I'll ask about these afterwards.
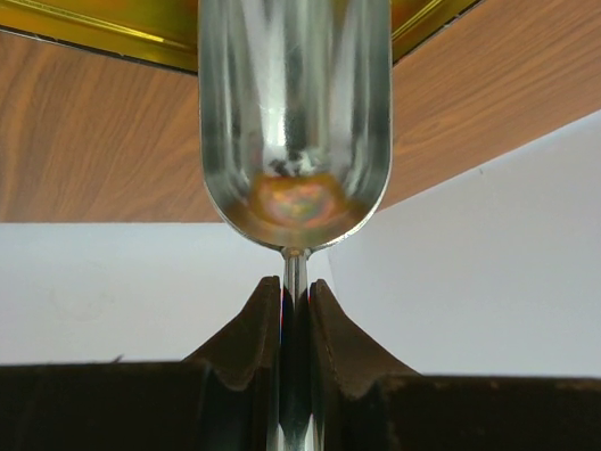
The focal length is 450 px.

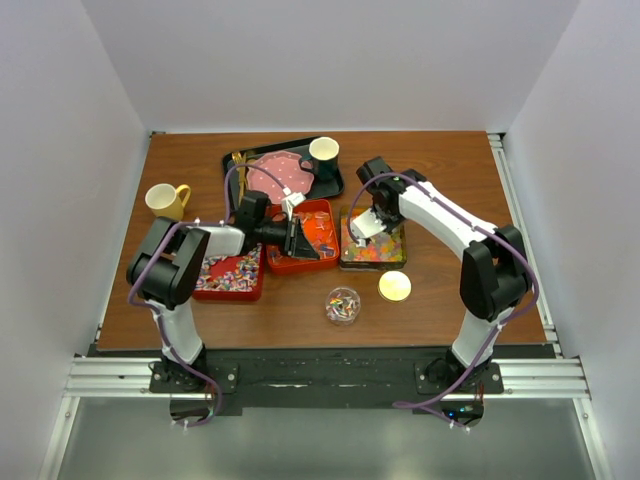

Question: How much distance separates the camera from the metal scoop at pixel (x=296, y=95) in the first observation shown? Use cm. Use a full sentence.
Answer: Looking through the camera, the metal scoop at pixel (x=296, y=95) in the first observation shown is about 10.5 cm away.

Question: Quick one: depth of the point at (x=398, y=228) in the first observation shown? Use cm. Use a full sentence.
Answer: Relative to the camera, the point at (x=398, y=228) in the first observation shown sits at a depth of 60.4 cm.

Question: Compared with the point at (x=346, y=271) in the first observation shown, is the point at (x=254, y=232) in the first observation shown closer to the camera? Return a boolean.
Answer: true

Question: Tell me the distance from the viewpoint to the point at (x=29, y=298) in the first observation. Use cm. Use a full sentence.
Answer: The estimated depth of the point at (x=29, y=298) in the first observation from the camera is 43.6 cm.

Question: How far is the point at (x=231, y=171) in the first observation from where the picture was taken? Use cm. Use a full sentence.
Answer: Relative to the camera, the point at (x=231, y=171) in the first observation sits at a depth of 10.9 cm.

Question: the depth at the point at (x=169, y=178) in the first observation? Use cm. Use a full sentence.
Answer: The point at (x=169, y=178) in the first observation is at a depth of 36.7 cm.

